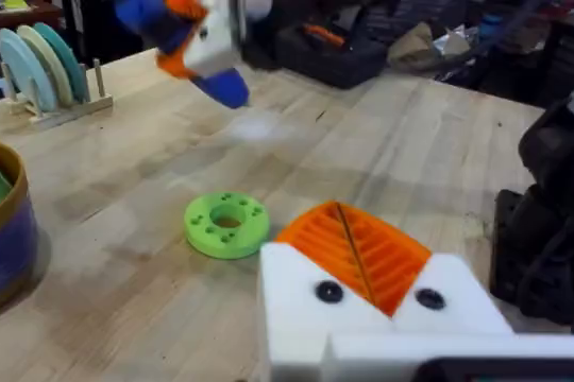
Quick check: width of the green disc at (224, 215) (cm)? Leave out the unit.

8.3

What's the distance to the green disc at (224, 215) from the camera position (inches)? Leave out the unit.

16.4

